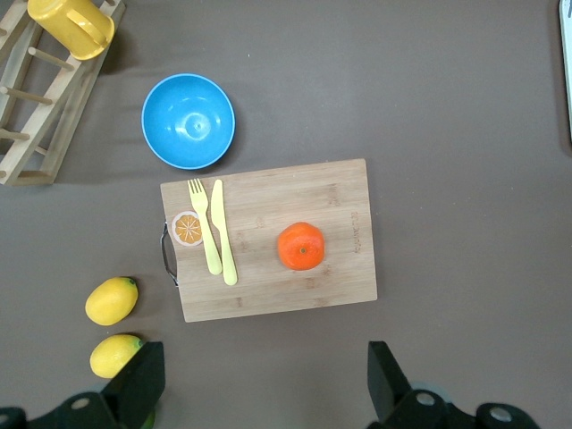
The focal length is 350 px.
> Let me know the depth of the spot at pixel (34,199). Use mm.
562
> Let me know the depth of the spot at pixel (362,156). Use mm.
557
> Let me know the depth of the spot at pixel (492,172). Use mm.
562
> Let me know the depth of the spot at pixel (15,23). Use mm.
481
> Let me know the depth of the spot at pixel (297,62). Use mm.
535
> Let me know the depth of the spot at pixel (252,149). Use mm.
554
